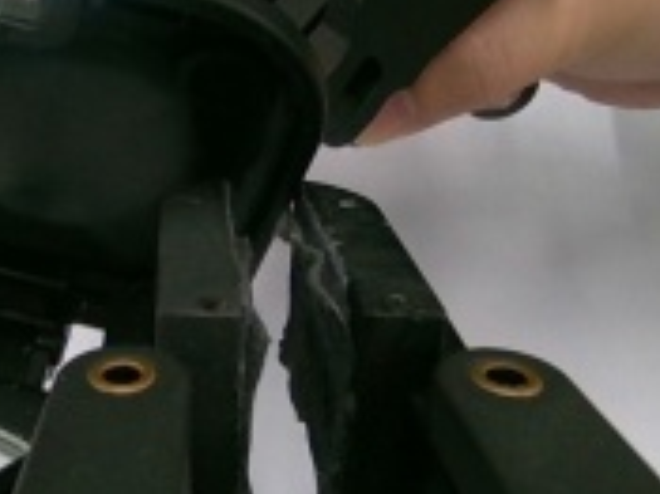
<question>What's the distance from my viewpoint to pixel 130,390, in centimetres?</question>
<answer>6.9 cm.</answer>
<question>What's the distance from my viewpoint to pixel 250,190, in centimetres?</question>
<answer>10.4 cm.</answer>
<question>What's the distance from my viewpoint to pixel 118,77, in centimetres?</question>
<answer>9.0 cm.</answer>
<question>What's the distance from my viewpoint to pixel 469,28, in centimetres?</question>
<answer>16.4 cm.</answer>
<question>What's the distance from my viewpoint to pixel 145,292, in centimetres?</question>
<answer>12.5 cm.</answer>
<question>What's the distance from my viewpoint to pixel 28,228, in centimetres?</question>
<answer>11.2 cm.</answer>
